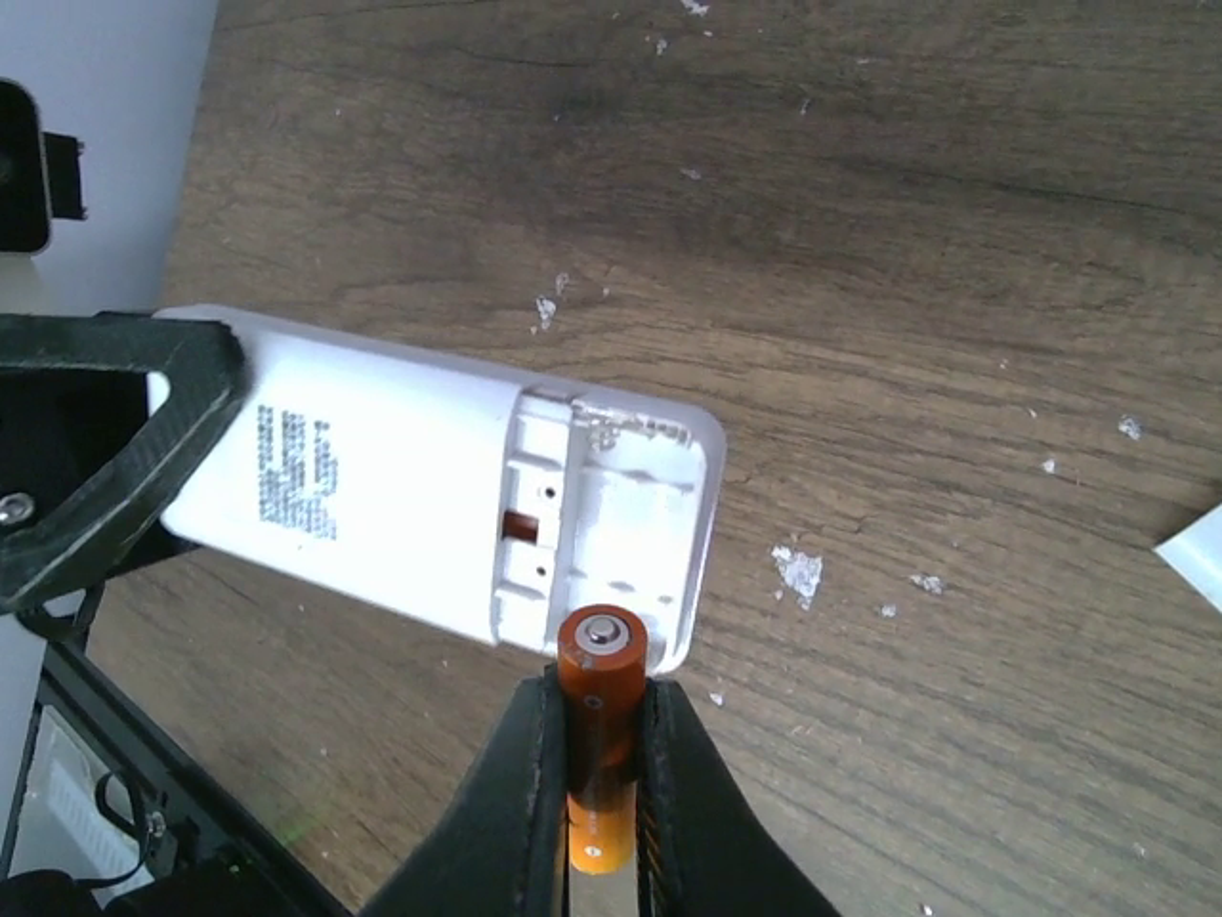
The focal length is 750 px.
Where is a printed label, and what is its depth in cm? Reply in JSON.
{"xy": [298, 467], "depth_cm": 14.9}
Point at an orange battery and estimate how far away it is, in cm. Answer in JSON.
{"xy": [604, 639], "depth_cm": 8.4}
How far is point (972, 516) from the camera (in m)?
0.241
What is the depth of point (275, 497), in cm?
15.3
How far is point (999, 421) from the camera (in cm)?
23.8
